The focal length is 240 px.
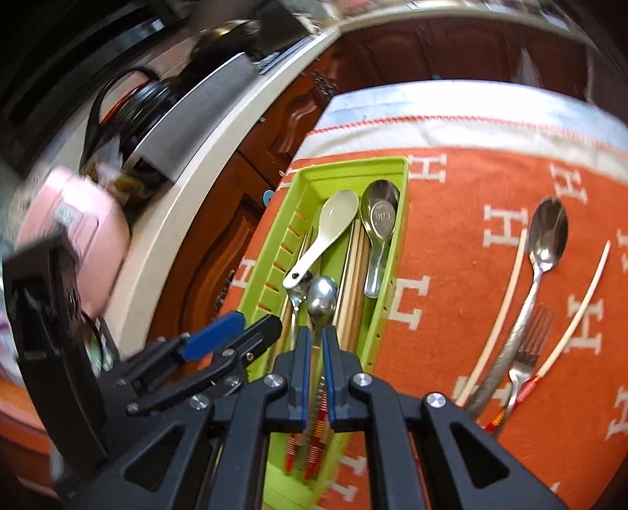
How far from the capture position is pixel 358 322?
0.18 m

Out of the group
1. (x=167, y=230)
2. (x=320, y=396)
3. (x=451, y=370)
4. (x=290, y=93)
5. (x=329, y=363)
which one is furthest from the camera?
(x=290, y=93)

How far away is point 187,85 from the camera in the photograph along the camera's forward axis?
521 millimetres

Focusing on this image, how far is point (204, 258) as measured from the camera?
338 millimetres

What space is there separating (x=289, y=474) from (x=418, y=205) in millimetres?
271

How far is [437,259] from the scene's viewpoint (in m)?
0.18

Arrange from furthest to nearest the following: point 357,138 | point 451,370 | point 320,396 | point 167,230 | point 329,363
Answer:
1. point 357,138
2. point 167,230
3. point 320,396
4. point 451,370
5. point 329,363

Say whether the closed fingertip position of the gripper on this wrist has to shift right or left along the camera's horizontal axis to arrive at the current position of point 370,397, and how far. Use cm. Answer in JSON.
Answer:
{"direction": "right", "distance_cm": 1.7}

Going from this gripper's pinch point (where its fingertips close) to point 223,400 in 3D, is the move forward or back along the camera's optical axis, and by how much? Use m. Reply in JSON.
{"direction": "back", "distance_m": 0.060}

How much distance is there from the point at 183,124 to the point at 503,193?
447 millimetres

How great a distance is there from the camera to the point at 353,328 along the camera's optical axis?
0.18 metres

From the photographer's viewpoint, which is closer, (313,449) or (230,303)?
(313,449)

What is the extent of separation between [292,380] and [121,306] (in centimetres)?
28.7

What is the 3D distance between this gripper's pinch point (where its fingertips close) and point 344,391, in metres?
0.06

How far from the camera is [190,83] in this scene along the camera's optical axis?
1.710ft

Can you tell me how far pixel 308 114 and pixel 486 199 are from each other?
0.51m

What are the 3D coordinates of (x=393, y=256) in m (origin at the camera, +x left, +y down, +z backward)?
(-0.052, -0.009, -0.153)

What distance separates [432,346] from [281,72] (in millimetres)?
554

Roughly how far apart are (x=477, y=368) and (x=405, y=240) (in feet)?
0.41

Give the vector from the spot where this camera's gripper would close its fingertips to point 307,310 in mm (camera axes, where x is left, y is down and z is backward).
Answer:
(8, -1, -81)

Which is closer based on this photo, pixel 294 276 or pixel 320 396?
pixel 320 396

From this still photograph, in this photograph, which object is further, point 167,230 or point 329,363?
point 167,230

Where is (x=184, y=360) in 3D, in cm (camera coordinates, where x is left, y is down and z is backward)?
(8.9, 6.2, -13.8)

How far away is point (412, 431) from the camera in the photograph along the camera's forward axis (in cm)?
6.1

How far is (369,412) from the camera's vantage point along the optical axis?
2.51 inches

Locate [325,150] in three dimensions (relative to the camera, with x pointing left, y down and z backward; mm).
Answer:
(-15, -174, -315)

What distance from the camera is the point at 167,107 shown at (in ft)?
1.17
